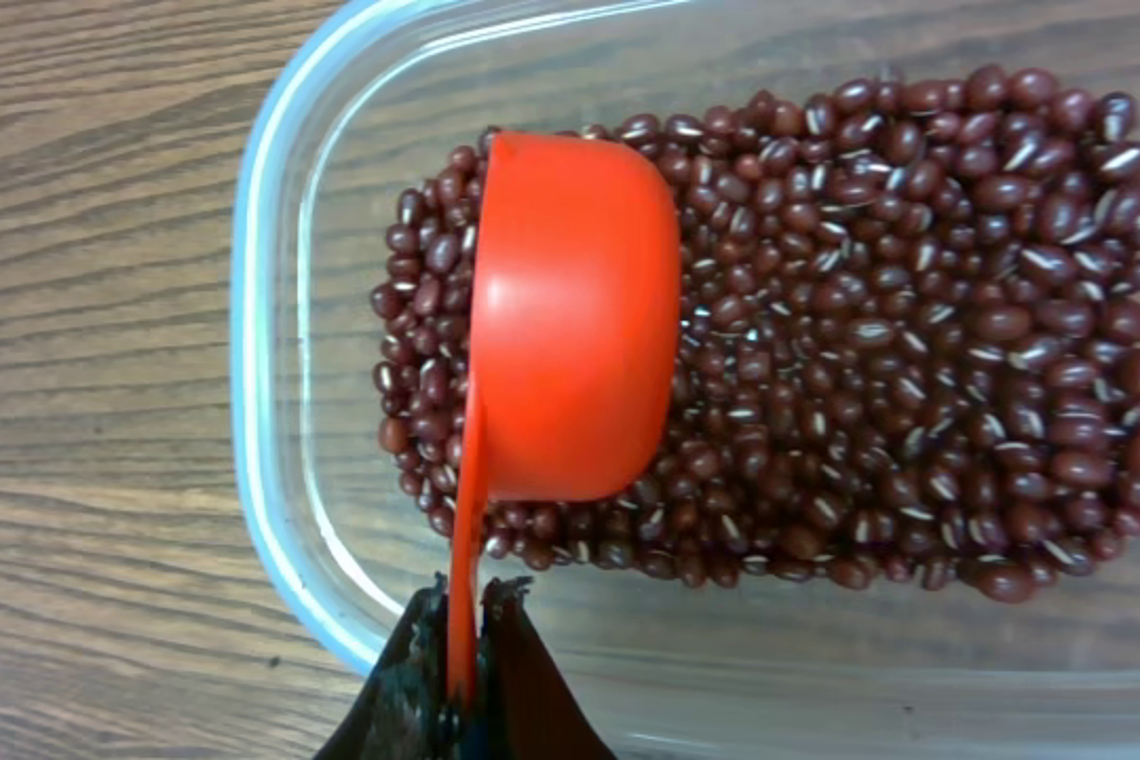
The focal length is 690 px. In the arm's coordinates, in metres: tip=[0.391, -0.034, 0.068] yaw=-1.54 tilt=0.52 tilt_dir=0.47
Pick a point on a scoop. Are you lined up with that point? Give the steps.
Scoop: pixel (575, 324)
Where the gripper would land: (531, 562)
Error right in the picture ≈ 0.013 m
Error up in the picture ≈ 0.043 m
Picture right, in the arm's axes = (cos(yaw), sin(yaw)) = (cos(-1.54), sin(-1.54)) = (0.031, -1.000)
Picture up, in the arm's axes = (-sin(yaw), cos(yaw)) = (1.000, 0.031)
Move = error right × picture right + error up × picture up = 0.013 × (0.031, -1.000) + 0.043 × (1.000, 0.031) = (0.043, -0.012) m
Goal = tip + move = (0.391, -0.034) + (0.043, -0.012) = (0.434, -0.046) m
Length of the move = √(0.043² + (-0.012)²) = 0.045 m
Lined up (within 0.02 m)? 0.045 ≥ 0.02, so no
